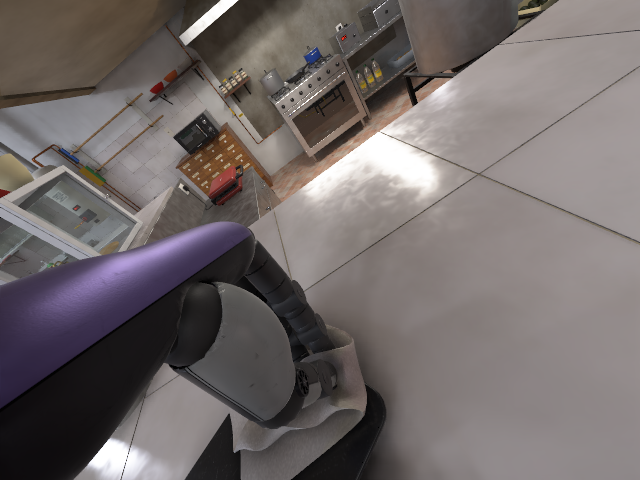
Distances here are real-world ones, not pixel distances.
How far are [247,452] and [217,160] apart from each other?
11.722 ft

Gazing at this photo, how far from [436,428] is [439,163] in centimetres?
37.5

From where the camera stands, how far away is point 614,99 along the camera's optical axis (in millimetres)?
327

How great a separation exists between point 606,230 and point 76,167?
4798 millimetres

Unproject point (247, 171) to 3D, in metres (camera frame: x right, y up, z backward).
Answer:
(-0.595, 0.562, -2.072)

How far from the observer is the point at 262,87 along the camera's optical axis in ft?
11.222

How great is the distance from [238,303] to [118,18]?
3.083 meters

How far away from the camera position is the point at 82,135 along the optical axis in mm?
3197

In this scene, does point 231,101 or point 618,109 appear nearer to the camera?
point 618,109

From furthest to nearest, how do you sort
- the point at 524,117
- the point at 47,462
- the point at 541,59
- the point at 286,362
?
the point at 541,59, the point at 524,117, the point at 286,362, the point at 47,462

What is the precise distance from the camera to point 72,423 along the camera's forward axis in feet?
0.218

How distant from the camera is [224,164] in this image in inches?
133.76

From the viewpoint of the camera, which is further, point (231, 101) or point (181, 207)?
point (231, 101)

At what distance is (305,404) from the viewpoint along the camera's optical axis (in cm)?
17.8

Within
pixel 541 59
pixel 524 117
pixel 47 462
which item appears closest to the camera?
pixel 47 462

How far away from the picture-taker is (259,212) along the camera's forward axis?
1422mm

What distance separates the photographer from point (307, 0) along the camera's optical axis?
306.2 cm

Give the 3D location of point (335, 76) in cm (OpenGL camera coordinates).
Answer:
(17.7, 187.0, -288.7)

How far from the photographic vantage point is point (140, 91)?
311.4 centimetres

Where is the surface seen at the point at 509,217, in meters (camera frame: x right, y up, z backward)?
(0.225, 0.027, -0.299)

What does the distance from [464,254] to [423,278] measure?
0.180ft

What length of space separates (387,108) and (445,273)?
362.6 centimetres
